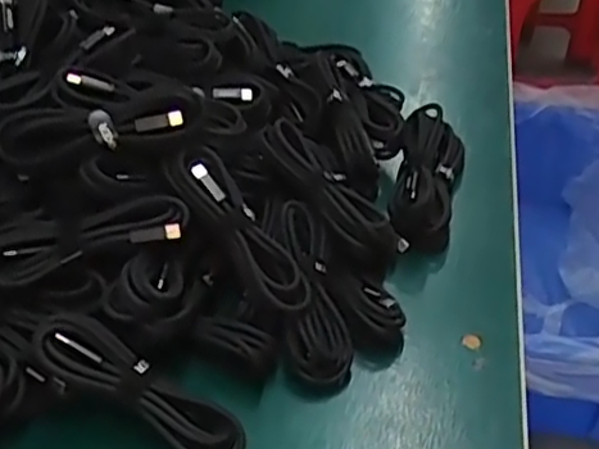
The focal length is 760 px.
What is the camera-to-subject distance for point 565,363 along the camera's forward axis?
1043 millimetres

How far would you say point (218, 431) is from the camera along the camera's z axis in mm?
376

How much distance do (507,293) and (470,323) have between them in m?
0.033

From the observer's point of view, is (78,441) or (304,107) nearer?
(78,441)

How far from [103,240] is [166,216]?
1.41 inches

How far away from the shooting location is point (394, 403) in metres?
0.405

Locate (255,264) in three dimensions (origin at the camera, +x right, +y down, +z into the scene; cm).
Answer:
(-2.4, 2.2, 41.3)

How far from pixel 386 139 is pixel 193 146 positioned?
144 mm

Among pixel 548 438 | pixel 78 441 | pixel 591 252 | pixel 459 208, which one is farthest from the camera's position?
pixel 591 252

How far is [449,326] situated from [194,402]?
0.506 feet

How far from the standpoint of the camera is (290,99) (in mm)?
547

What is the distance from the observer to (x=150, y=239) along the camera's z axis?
1.326 feet

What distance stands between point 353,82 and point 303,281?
0.627ft

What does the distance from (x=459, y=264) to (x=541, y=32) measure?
1.797 m

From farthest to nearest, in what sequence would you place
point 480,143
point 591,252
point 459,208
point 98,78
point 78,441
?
point 591,252, point 480,143, point 459,208, point 98,78, point 78,441

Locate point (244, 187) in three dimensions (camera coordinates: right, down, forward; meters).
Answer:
(-0.034, -0.023, 0.475)

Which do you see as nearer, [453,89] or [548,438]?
[453,89]

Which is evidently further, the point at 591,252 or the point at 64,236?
the point at 591,252

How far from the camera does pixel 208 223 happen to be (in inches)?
16.79

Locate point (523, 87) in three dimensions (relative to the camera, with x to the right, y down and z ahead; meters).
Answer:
(0.448, -0.273, 1.500)

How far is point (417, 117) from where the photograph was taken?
1.755ft

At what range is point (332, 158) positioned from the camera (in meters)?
0.500

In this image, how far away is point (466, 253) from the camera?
0.482 meters
